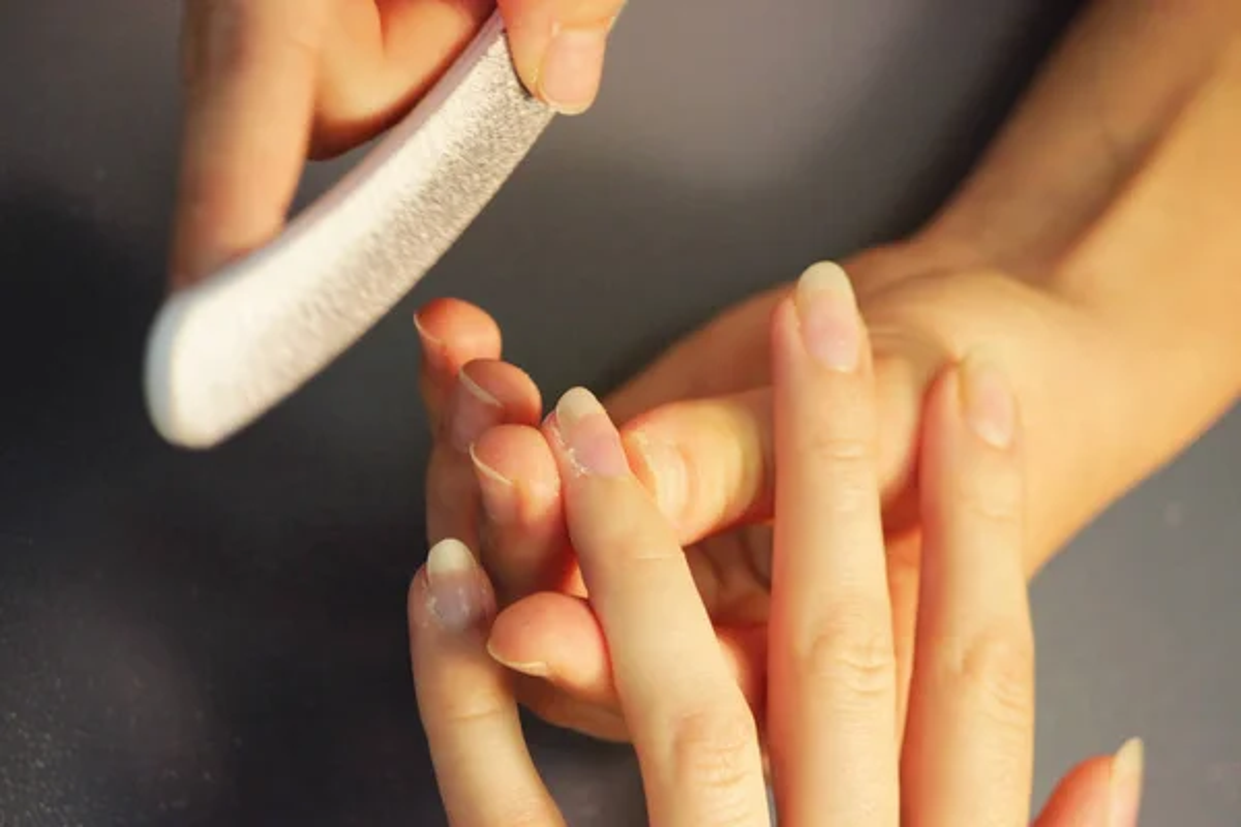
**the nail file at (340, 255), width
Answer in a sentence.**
I'd estimate 23 mm.

